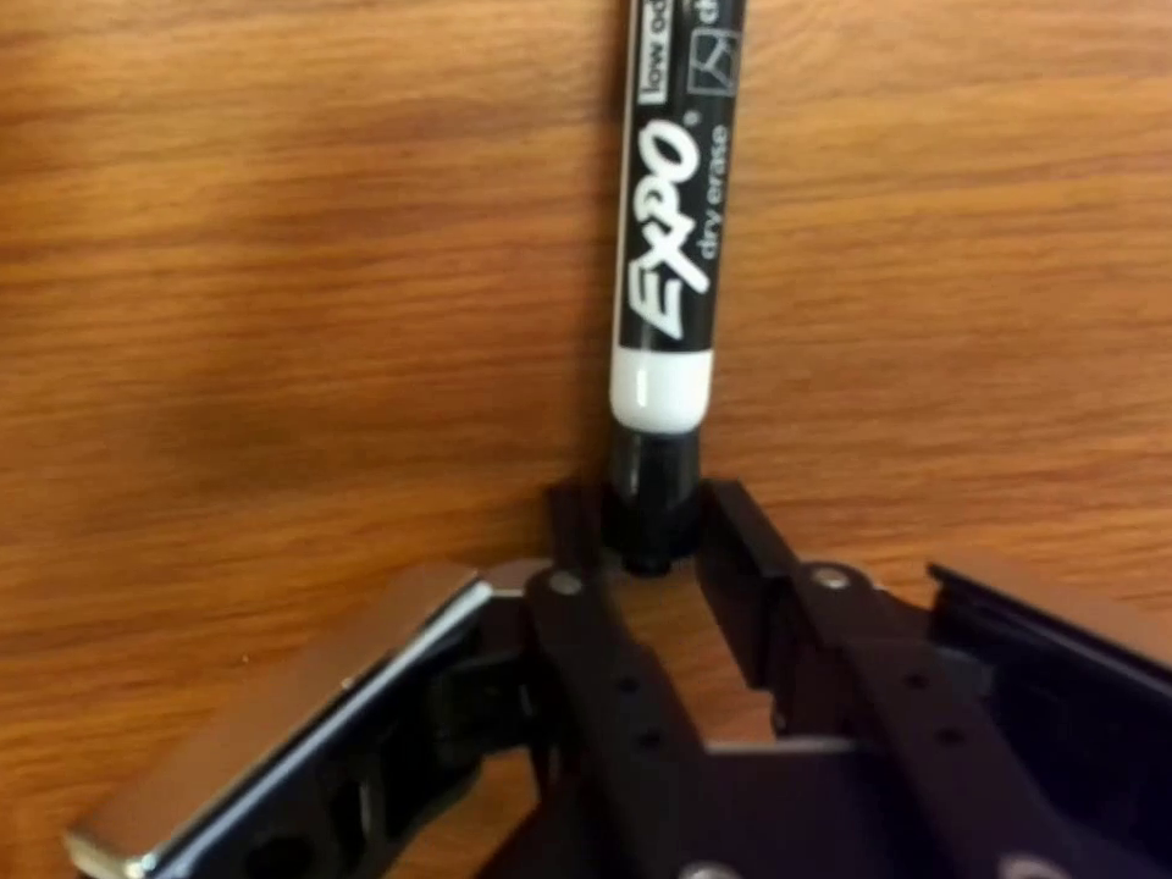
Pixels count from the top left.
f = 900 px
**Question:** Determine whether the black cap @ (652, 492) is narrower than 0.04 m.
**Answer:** yep

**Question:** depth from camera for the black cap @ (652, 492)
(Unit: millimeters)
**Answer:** I'd say 165 mm.

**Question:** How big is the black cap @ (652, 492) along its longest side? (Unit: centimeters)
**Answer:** around 2.7 cm

